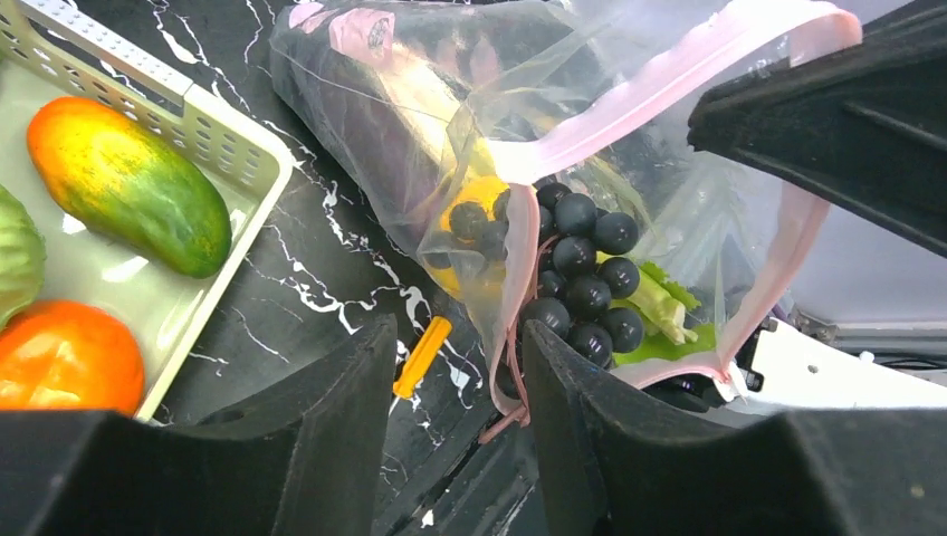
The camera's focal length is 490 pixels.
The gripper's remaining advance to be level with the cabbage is 58 millimeters.
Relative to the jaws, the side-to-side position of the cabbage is 192 millimeters to the left.
